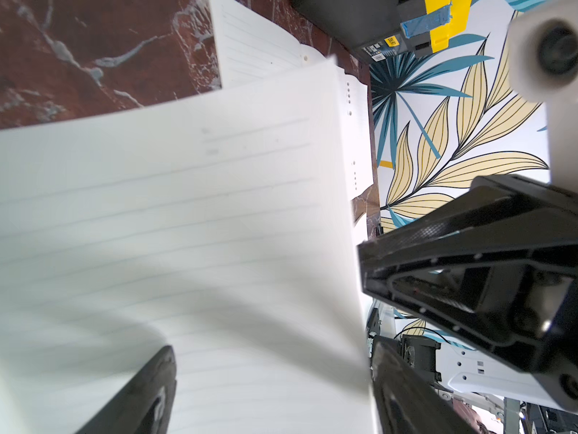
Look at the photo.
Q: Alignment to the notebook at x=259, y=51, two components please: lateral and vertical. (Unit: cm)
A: 1.4 centimeters left, 11.5 centimeters up
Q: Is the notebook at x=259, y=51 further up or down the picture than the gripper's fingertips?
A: up
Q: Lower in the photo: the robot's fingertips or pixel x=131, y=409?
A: pixel x=131, y=409
